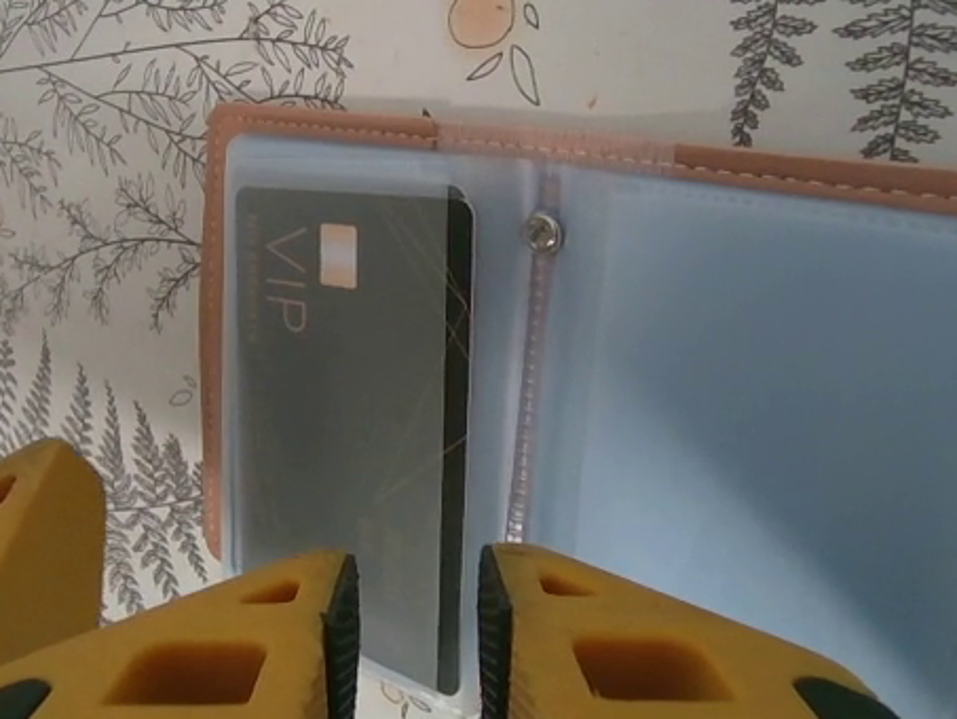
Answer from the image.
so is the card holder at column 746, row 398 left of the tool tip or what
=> No.
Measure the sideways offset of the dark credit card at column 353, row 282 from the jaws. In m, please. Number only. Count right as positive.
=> -0.011
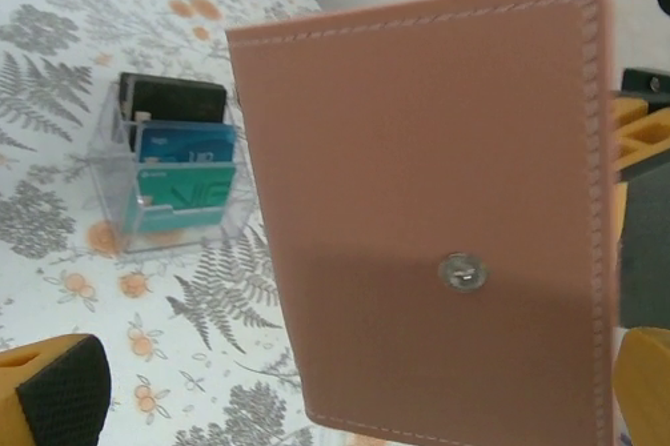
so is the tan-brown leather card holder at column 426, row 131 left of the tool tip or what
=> No.
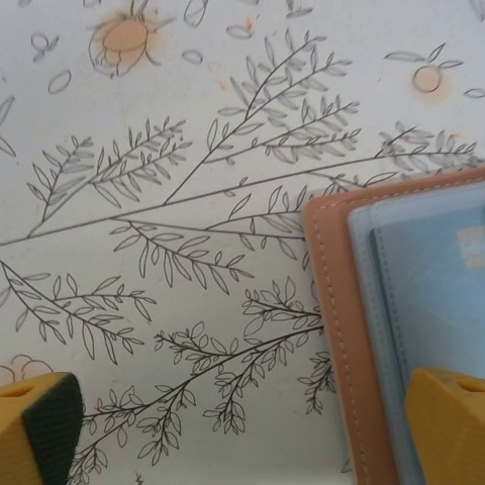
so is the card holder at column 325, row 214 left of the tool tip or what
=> No.
